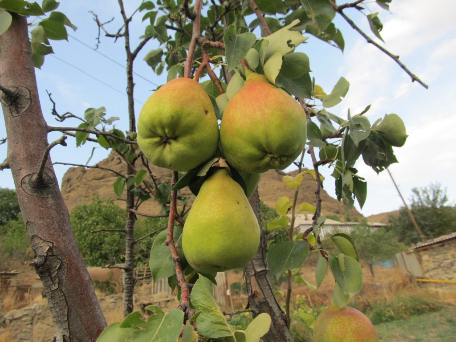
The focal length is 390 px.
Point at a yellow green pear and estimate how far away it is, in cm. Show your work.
Location: (220, 226)
Opposite edges: (215, 272), (225, 169)
Size in pixels = sqrt((225 - 215)^2 + (272 - 169)^2) = 103 px
True size ≈ 9.9 cm
Depth = focal length * true size / size in pixels = 390 * 9.9 / 103 = 37.5 cm
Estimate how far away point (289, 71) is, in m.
0.396
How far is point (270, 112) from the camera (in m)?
0.379
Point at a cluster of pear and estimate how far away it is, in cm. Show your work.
Location: (242, 148)
Opposite edges: (219, 270), (246, 72)
Size in pixels = sqrt((246 - 219)^2 + (270 - 72)^2) = 200 px
True size ≈ 19.4 cm
Depth = focal length * true size / size in pixels = 390 * 19.4 / 200 = 37.8 cm
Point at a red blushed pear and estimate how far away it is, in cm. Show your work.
Location: (262, 127)
Opposite edges: (262, 172), (263, 75)
Size in pixels = sqrt((263 - 262)^2 + (172 - 75)^2) = 97 px
True size ≈ 9.4 cm
Depth = focal length * true size / size in pixels = 390 * 9.4 / 97 = 37.8 cm
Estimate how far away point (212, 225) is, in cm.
37.4
